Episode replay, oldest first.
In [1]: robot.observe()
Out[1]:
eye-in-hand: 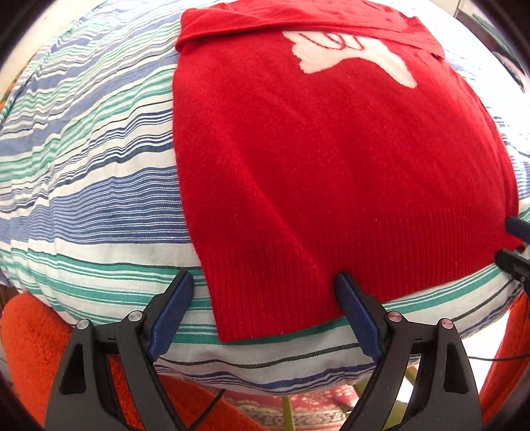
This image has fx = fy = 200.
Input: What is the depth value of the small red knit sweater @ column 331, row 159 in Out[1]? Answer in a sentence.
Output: The small red knit sweater @ column 331, row 159 in Out[1] lies at roughly 118 millimeters from the camera.
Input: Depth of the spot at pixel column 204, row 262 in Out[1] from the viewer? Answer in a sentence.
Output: The distance from the camera to the spot at pixel column 204, row 262 in Out[1] comes out to 113 millimeters.
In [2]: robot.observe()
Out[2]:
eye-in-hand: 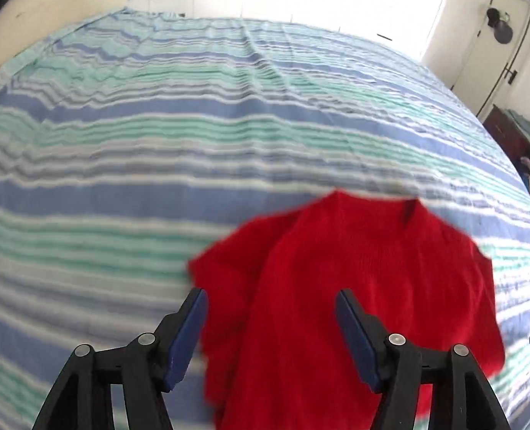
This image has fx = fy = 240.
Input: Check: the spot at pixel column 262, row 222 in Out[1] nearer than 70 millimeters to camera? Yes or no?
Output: No
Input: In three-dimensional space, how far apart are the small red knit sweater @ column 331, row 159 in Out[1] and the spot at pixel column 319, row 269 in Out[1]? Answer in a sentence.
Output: Measured in 3D, the distance from the small red knit sweater @ column 331, row 159 in Out[1] to the spot at pixel column 319, row 269 in Out[1] is 67 millimeters.
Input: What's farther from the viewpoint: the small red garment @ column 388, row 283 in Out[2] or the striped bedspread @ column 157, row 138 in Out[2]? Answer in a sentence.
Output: As for the small red garment @ column 388, row 283 in Out[2] and the striped bedspread @ column 157, row 138 in Out[2], the farther away is the striped bedspread.
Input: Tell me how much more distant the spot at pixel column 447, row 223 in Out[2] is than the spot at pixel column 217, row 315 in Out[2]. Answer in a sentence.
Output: The extra depth of the spot at pixel column 447, row 223 in Out[2] over the spot at pixel column 217, row 315 in Out[2] is 116 millimeters.
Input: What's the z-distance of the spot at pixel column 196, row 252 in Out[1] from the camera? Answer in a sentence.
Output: The camera sees the spot at pixel column 196, row 252 in Out[1] at a depth of 116 millimeters.
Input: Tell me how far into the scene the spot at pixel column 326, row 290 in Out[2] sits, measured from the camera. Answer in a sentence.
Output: Seen from the camera, the spot at pixel column 326, row 290 in Out[2] lies at a depth of 225 millimeters.
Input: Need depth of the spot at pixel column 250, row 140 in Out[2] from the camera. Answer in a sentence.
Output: Measured from the camera, the spot at pixel column 250, row 140 in Out[2] is 353 millimeters away.
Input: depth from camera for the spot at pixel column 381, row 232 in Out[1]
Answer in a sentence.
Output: From where the picture was taken, the spot at pixel column 381, row 232 in Out[1] is about 105 millimeters away.
